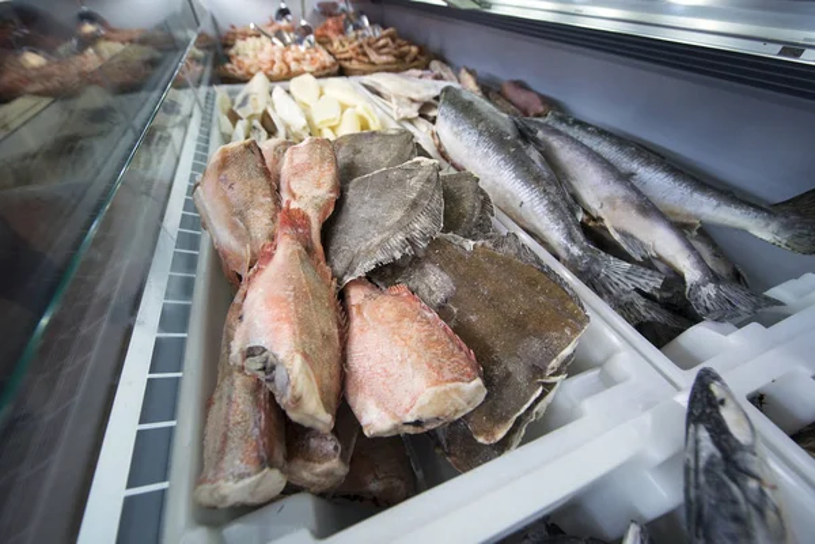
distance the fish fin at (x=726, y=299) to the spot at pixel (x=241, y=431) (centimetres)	54.3
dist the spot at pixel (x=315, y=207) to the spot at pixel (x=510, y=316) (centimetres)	25.2
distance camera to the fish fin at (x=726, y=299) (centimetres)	48.8
